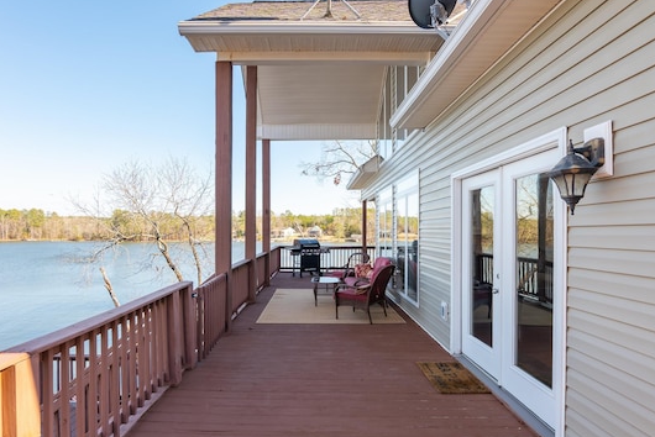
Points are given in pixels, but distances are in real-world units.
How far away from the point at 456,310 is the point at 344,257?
9224 millimetres

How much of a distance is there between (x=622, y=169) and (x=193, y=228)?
1594 centimetres

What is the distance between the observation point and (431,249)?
16.3 ft

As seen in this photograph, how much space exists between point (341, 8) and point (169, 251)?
12.6 meters

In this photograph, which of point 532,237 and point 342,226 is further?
point 342,226

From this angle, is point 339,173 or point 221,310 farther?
point 339,173

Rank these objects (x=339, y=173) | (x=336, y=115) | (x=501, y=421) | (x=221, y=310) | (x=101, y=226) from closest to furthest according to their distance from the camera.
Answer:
(x=501, y=421), (x=221, y=310), (x=336, y=115), (x=101, y=226), (x=339, y=173)

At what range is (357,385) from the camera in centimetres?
318

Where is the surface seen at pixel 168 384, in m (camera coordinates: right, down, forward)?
(-1.39, 1.46, 3.05)

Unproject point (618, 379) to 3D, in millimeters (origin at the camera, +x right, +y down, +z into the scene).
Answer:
(1452, 811, 1862)

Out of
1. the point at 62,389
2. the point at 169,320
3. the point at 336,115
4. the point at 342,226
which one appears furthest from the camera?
the point at 342,226

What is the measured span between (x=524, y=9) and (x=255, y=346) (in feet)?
13.2

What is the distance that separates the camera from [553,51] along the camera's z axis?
245 centimetres

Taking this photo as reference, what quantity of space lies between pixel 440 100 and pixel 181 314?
3.57 metres

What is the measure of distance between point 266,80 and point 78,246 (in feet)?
38.2

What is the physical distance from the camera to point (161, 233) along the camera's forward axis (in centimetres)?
1483

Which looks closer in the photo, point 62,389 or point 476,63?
point 62,389

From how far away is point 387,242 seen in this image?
819 cm

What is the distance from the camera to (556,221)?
7.86 feet

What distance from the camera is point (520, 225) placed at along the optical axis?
2.96m

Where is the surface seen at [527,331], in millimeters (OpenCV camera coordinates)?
(1542, 883, 2865)

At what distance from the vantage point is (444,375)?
346 centimetres

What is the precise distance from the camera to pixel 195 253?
15.8 meters
